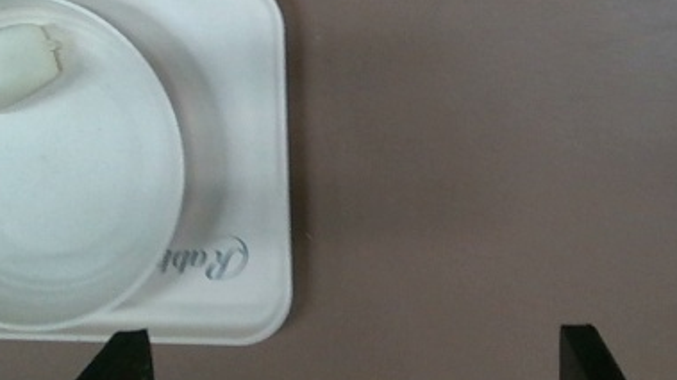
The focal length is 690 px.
the plate seen at (31, 211) forward offset from the jaw tips along the gripper's axis = 25.9 centimeters
L/R of the plate seen at (31, 211) w.r.t. gripper = left
